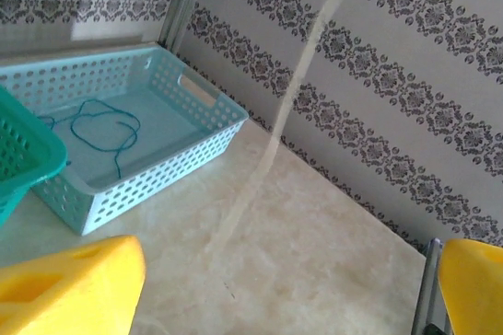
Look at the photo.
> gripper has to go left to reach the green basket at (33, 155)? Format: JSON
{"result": true}
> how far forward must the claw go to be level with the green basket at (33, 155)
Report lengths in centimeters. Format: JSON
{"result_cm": 21.5}
